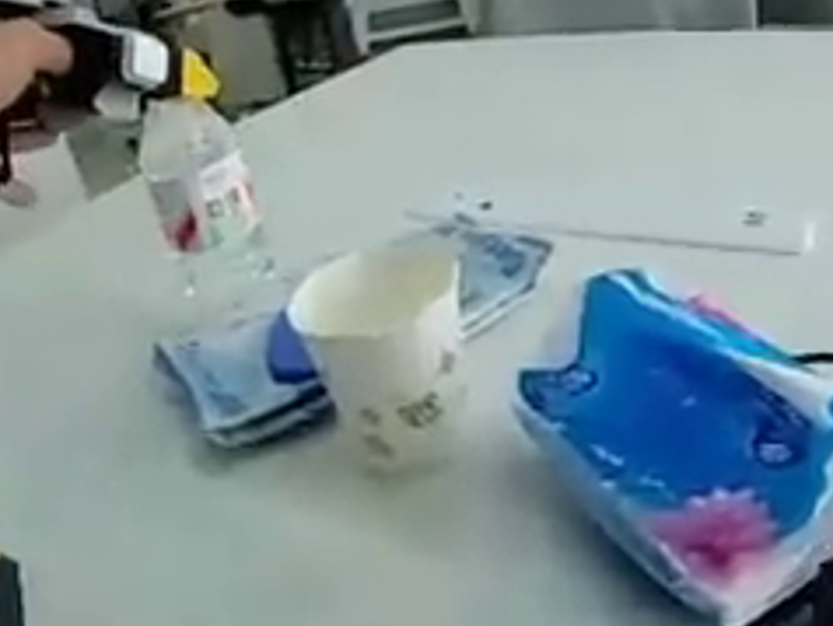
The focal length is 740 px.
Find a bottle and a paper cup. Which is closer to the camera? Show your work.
Bottle: pixel (187, 148), depth: about 41.9 cm
Paper cup: pixel (397, 417), depth: about 30.4 cm
Depths: 30.4 < 41.9
Closer to the camera: paper cup
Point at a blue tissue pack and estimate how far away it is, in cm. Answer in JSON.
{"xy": [733, 463], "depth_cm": 21.5}
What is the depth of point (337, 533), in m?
0.301
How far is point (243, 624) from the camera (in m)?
0.263
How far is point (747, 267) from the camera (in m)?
0.416
